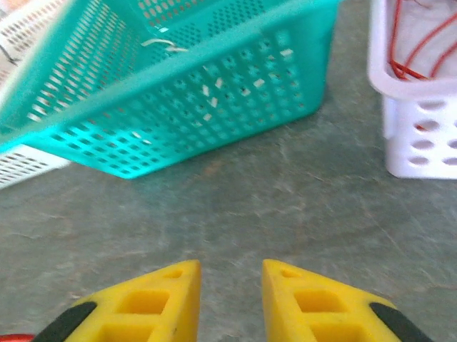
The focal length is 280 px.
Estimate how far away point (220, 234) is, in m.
0.198
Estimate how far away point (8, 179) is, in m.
0.328
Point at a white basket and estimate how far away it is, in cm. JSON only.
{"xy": [419, 110], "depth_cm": 11.3}
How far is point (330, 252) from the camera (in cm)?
16.2
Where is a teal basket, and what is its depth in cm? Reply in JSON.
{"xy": [133, 87], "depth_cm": 14.3}
